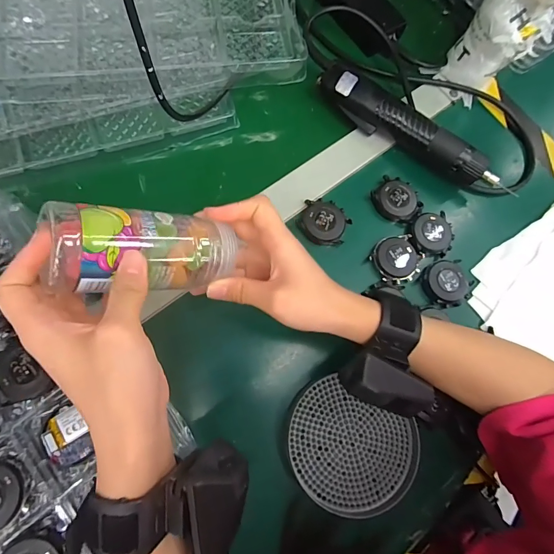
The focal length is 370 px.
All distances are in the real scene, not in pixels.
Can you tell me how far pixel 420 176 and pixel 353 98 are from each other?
0.375 ft

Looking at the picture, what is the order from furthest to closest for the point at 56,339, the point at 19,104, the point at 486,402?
the point at 19,104, the point at 486,402, the point at 56,339

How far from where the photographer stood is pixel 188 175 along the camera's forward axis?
1.277 ft

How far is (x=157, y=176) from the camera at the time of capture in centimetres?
38.2

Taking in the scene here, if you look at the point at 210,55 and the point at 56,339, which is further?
the point at 210,55

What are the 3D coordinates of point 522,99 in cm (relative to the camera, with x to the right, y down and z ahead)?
(60.3, -44.0, 92.8)

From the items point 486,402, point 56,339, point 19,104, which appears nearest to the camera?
point 56,339

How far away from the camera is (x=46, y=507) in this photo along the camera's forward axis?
248 mm

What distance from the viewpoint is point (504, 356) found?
0.310 metres

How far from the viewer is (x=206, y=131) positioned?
1.290ft

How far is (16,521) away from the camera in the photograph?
24.2 centimetres

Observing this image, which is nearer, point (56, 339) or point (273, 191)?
point (56, 339)

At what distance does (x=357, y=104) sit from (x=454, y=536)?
480 millimetres

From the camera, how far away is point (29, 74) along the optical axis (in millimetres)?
353

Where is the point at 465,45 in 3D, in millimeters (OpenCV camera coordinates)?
(215, -266, 428)

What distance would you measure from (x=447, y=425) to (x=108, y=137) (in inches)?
17.30

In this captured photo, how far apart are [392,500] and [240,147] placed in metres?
0.372

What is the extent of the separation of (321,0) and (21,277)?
1.605ft

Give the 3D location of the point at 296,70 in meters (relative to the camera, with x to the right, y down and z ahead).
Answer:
(0.019, -0.214, 0.379)

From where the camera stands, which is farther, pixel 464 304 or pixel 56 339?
pixel 464 304

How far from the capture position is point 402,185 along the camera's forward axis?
15.76 inches

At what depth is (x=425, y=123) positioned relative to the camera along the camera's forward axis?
388 mm

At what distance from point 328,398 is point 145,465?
0.183 meters
